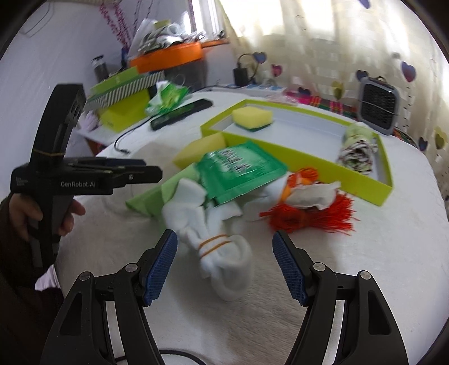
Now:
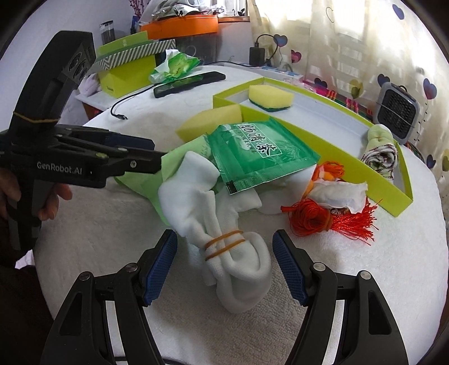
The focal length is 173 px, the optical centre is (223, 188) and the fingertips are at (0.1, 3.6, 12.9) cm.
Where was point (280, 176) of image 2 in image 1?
[254, 188]
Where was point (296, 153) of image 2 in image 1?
[268, 167]
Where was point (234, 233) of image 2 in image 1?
[220, 236]
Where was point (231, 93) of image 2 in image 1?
[216, 121]
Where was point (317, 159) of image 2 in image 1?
[286, 169]
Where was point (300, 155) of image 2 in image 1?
[271, 168]
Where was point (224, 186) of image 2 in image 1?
[210, 201]
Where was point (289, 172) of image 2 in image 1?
[261, 184]
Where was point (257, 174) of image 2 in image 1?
[235, 189]
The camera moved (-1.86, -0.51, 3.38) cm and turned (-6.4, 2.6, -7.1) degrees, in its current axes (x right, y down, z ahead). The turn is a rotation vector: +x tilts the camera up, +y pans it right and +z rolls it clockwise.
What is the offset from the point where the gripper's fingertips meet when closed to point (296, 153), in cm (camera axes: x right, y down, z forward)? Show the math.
In image 1: (268, 167)
Lens distortion: too large to triangulate
Depth by eye ≈ 12.5 cm
Right of the camera ≈ 5.7 cm
Down from the camera ≈ -2.8 cm
Offset = (right, down, depth) − fingertips = (5.7, -2.8, 12.5) − (0.1, 3.6, 12.9) = (5.6, -6.4, -0.4) cm
Between the fingers? no
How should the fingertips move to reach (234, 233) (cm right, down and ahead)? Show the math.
In image 1: (220, 236)
Lens distortion: small
With the camera's turn undone = (220, 236) rotated by (6.4, -2.6, 7.1) degrees = (208, 215)
Shift in x = 208 − 234 = -26 px
Pixels from centre = 208 − 223 = -15 px
Depth = (focal length × move right − pixels from centre × move ahead) ÷ shift = (173 × (-1.86) − (-15) × 3.38) ÷ (-26) = (-321.78 − (-50.7)) ÷ (-26) = -271.08 ÷ (-26) = 10.4 cm
Right of the camera = (x − centre x) × depth ÷ focal length = (234 − 223) × 10.4 ÷ 173 = 0.7 cm
Down from the camera = (y − centre y) × depth ÷ focal length = (233 − 188) × 10.4 ÷ 173 = 2.7 cm
Offset = (right, down, depth) − fingertips = (0.7, 2.7, 10.4) − (0.1, 3.6, 12.9) = (0.6, -0.9, -2.5) cm
Between the fingers? maybe
